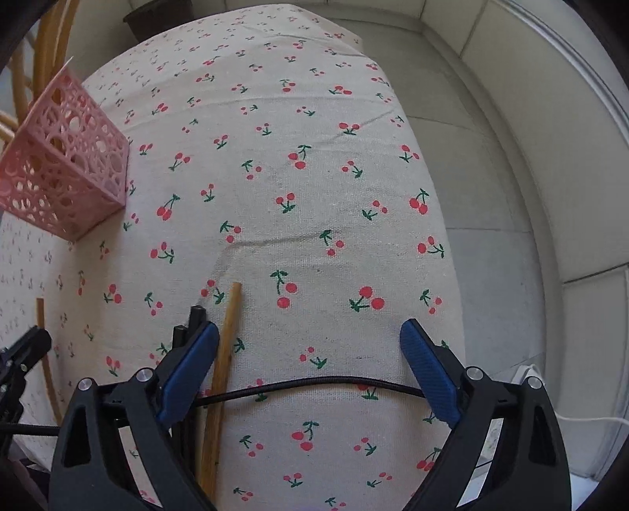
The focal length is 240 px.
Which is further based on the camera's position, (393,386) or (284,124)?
(284,124)

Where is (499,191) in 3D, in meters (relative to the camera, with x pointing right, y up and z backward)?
(0.452, 0.163, -0.430)

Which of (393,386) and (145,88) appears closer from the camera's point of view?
(393,386)

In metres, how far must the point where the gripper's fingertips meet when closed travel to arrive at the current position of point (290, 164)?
0.09

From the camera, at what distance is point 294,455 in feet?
0.31

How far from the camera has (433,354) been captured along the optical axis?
0.08m

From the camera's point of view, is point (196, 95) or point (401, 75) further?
point (401, 75)

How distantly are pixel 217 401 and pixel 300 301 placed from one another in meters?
0.07

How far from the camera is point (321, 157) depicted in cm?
13.3

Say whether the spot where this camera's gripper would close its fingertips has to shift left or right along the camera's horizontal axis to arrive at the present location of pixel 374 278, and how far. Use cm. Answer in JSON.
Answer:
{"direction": "right", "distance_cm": 3.0}

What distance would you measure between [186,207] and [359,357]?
0.12 metres

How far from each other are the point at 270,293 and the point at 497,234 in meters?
0.51

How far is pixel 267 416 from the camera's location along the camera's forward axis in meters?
0.10

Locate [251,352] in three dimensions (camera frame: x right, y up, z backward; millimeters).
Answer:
(-28, -44, -108)

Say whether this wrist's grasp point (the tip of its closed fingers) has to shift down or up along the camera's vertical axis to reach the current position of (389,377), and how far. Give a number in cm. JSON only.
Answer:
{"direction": "down", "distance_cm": 2.1}

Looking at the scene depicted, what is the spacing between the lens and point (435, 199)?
130 mm

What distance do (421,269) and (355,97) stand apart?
0.433 ft

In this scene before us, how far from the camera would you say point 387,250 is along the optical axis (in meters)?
0.12

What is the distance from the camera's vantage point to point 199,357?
8.9 centimetres

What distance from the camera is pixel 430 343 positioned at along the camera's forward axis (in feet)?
0.29

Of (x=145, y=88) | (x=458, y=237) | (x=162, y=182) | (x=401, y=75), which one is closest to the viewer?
(x=162, y=182)

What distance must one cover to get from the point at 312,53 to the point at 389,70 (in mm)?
563

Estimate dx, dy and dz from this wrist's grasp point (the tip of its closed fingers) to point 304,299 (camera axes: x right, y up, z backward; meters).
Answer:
(-0.004, 0.018, 0.015)

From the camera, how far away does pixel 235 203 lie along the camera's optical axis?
12.6 cm

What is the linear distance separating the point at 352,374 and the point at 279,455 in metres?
0.06

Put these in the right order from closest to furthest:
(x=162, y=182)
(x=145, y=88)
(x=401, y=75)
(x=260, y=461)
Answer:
(x=260, y=461), (x=162, y=182), (x=145, y=88), (x=401, y=75)

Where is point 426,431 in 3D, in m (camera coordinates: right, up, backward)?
(0.063, -0.093, -0.095)
